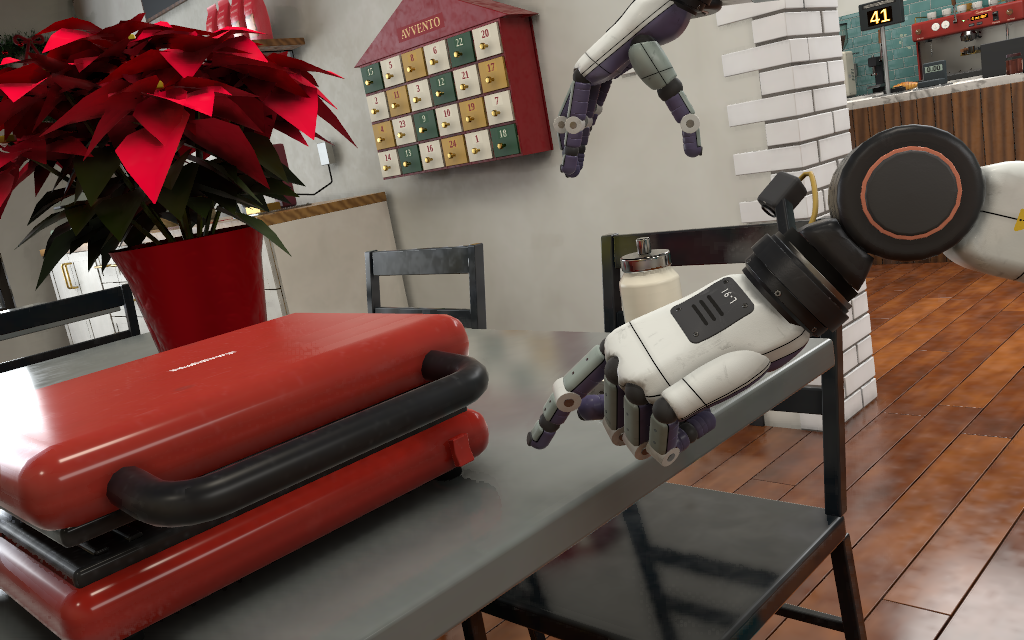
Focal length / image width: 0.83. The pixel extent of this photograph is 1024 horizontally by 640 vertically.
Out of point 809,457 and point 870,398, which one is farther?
point 870,398

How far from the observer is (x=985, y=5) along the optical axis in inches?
236.13

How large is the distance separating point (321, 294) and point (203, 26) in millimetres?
1858

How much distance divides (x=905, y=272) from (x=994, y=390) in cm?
195.5

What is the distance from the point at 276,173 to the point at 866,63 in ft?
22.67

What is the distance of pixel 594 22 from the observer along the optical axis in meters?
2.72

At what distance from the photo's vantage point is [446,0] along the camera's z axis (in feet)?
9.63

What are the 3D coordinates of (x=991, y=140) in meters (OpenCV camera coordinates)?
(2.356, -0.882, 4.199)

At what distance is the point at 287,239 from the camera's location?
3345mm

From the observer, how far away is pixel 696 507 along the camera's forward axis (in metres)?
1.18

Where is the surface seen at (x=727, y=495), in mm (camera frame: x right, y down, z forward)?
(302, 246, 1198)

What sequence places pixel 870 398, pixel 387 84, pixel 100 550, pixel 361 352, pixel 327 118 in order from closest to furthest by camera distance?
pixel 100 550 < pixel 361 352 < pixel 327 118 < pixel 870 398 < pixel 387 84

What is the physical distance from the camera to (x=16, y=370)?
5.017 feet

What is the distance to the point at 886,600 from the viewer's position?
166.3cm

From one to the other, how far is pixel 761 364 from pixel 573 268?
260.3 cm

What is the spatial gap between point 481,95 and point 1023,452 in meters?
1.95

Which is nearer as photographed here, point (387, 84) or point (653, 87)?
point (653, 87)

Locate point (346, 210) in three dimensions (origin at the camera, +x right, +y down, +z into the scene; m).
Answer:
(-0.685, -0.453, 3.535)

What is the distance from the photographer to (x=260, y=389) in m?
0.50

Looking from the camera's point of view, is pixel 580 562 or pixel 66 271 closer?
pixel 580 562

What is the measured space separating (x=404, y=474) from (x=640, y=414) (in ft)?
0.56

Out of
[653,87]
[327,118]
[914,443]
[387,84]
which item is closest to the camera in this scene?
[653,87]

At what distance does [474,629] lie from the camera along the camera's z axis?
1.10m
